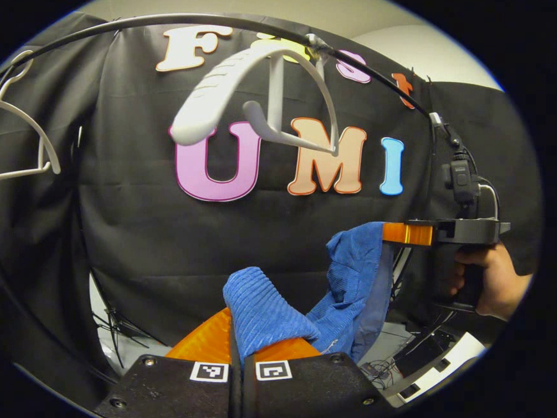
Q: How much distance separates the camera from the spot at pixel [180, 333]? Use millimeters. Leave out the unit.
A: 689
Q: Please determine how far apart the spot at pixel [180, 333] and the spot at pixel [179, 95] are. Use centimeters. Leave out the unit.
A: 109.6
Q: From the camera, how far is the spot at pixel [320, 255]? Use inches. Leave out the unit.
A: 30.6
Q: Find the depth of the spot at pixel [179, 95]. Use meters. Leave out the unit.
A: 0.502
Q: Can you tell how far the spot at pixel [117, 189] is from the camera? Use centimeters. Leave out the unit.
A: 49.9
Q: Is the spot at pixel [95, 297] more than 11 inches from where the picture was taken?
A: yep
